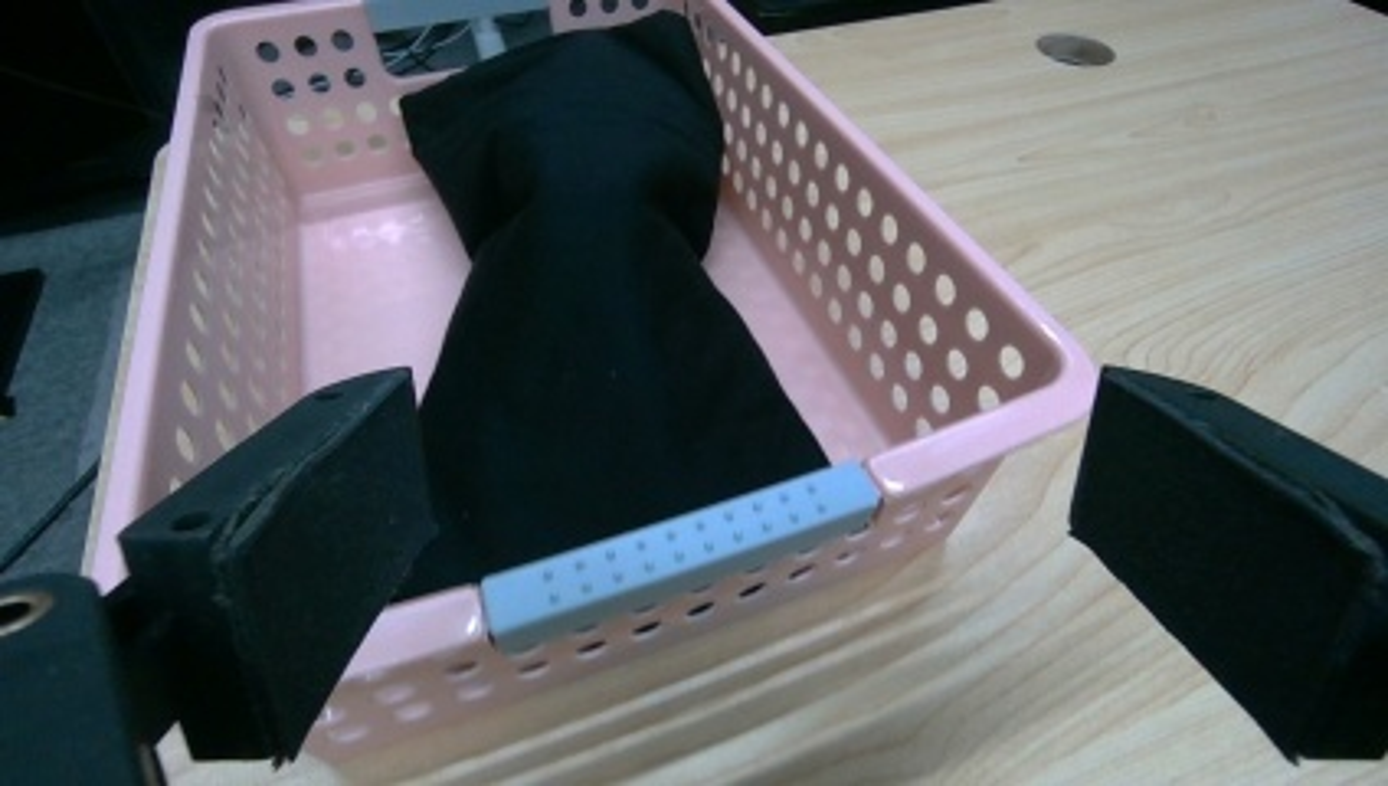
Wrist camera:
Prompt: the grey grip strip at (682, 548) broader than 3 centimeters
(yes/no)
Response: No.

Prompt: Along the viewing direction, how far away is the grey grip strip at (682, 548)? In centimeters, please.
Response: Roughly 13.6 centimeters.

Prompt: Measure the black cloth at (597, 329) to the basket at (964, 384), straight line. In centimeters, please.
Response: Roughly 10.8 centimeters.

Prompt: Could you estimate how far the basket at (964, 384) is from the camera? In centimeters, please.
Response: Roughly 20.7 centimeters.

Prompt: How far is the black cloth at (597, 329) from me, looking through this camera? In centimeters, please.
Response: Roughly 20.6 centimeters.

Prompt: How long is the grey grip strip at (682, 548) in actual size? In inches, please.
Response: Roughly 3.1 inches.

